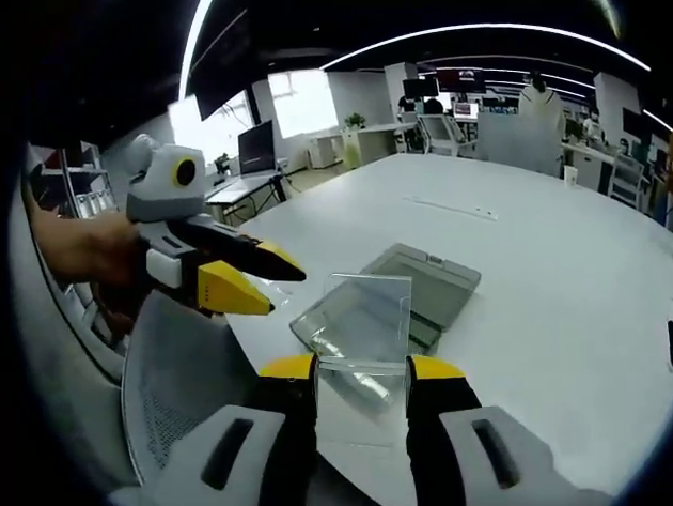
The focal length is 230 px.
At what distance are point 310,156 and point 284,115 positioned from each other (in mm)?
1125

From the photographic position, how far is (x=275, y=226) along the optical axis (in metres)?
0.70

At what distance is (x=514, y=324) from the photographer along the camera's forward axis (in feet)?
0.76

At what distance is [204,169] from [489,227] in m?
0.54

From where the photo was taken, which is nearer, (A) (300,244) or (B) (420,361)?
(B) (420,361)

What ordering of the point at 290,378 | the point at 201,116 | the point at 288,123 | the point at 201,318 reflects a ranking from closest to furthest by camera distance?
1. the point at 290,378
2. the point at 201,318
3. the point at 201,116
4. the point at 288,123

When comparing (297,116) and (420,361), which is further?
(297,116)

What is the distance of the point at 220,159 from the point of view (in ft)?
7.87

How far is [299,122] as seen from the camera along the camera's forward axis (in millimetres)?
4203

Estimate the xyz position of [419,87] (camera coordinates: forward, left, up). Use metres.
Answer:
(2.938, -1.368, 2.904)

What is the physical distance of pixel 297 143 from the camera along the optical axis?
4390mm

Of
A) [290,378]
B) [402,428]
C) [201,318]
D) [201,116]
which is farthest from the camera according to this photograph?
[201,116]

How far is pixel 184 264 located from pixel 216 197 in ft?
3.24

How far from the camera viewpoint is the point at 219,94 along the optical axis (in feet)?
2.29

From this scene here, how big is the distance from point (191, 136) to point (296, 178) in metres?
2.27

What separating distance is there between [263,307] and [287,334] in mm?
243

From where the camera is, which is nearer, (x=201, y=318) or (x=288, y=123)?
(x=201, y=318)

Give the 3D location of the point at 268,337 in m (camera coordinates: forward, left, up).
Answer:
(0.333, 0.111, -0.135)

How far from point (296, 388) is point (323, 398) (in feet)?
0.68

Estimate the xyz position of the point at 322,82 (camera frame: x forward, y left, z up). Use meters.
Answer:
(4.040, 0.412, 3.851)

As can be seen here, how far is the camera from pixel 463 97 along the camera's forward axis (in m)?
2.27

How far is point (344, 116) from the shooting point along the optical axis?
4.65 m

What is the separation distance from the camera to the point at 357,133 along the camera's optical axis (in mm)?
3531
